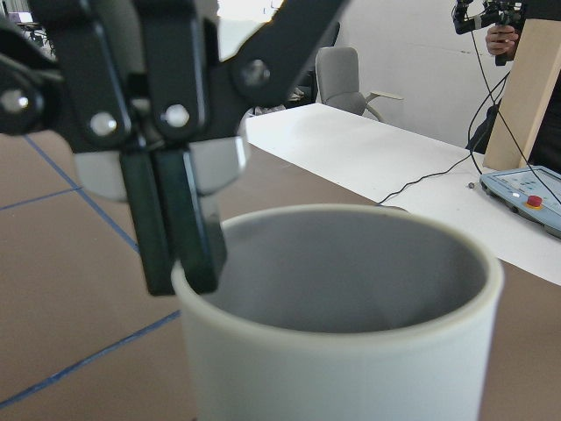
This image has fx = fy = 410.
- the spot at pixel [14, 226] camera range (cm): 64.2
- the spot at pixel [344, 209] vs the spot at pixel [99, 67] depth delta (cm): 5.7
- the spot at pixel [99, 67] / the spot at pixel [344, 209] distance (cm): 9.2
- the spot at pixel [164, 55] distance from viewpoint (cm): 9.1
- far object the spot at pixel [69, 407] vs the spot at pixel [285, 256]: spot at pixel [69, 407]
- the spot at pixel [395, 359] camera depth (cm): 8.4
